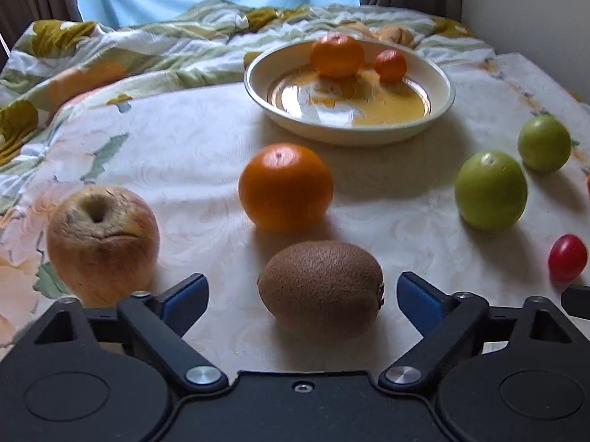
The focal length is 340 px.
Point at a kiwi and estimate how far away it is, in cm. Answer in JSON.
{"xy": [321, 289], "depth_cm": 14.8}
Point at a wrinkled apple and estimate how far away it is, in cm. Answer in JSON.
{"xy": [103, 231], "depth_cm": 14.9}
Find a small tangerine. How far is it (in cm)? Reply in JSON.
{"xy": [390, 65], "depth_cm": 32.1}
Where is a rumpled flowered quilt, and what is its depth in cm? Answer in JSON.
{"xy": [77, 66], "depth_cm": 70.1}
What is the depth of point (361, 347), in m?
0.162
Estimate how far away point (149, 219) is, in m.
0.174
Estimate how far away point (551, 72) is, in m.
0.784
